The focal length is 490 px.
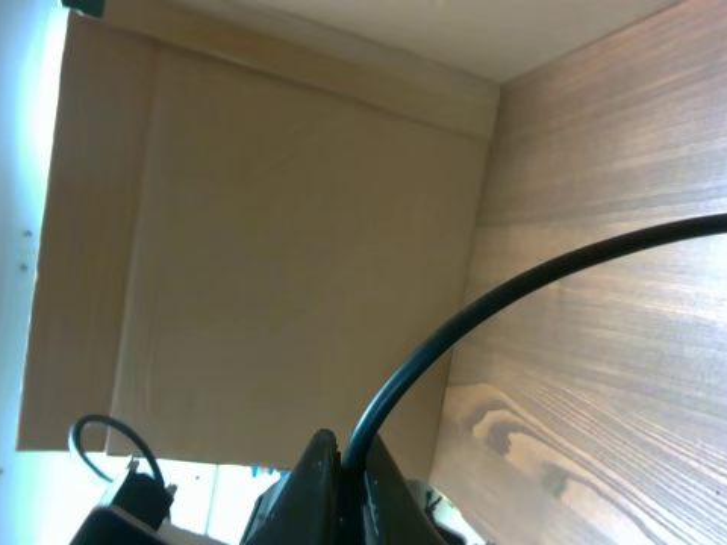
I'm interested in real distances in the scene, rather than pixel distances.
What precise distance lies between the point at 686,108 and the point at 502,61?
1.153 feet

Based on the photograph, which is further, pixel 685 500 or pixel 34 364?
pixel 34 364

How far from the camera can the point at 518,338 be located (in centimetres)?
79.4

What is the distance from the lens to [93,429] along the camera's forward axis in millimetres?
814

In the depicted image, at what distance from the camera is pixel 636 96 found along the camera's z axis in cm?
64.6

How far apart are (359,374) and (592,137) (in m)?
0.56

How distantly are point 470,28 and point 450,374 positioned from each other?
61.4 cm

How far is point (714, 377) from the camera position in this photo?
0.50 m

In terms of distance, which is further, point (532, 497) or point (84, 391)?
point (84, 391)

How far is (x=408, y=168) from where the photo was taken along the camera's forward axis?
2.972 ft

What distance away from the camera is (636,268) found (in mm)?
608

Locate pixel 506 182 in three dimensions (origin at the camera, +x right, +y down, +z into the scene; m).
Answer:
(0.256, -0.162, 0.888)

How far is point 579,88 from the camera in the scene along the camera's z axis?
750 mm

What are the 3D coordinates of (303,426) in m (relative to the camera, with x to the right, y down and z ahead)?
(-0.112, 0.286, 0.912)

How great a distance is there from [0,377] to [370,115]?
1992 millimetres

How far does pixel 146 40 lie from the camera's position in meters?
0.76

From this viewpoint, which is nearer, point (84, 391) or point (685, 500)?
point (685, 500)
